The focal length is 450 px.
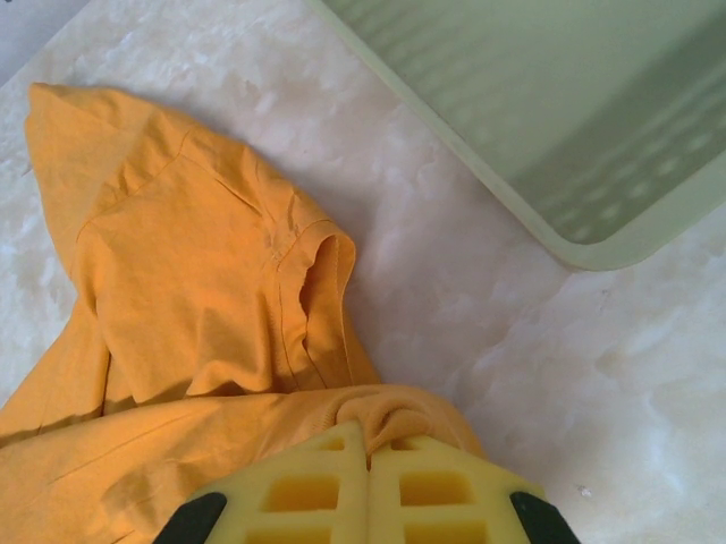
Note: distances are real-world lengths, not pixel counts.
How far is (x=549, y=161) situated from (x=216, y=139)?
0.20m

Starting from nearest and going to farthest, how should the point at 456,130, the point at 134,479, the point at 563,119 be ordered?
the point at 563,119 → the point at 456,130 → the point at 134,479

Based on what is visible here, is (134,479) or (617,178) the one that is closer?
(617,178)

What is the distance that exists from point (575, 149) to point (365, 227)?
0.12 meters

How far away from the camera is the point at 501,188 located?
14.6cm

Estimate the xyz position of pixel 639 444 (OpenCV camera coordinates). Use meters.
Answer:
(0.119, 0.072, 0.190)

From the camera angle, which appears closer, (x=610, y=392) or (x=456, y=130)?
(x=610, y=392)

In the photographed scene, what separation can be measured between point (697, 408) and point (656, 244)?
103mm

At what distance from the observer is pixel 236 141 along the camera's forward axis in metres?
0.29

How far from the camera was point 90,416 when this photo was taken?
0.31m

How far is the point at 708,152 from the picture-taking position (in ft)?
0.64

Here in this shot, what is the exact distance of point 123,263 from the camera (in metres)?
0.29

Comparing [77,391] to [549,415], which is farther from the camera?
[77,391]

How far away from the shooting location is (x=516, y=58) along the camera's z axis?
0.23 m

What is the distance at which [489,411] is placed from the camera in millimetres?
216

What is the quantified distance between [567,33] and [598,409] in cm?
18.5

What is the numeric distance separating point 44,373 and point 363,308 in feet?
0.85

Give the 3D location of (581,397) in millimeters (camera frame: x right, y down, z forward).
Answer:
(99, 55, 201)

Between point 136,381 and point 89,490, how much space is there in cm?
7.6

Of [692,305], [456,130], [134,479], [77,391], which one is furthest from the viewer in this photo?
[77,391]

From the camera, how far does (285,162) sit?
28.6cm

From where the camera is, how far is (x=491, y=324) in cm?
22.1

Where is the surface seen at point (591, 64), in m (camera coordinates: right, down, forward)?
(0.113, -0.105, 0.218)
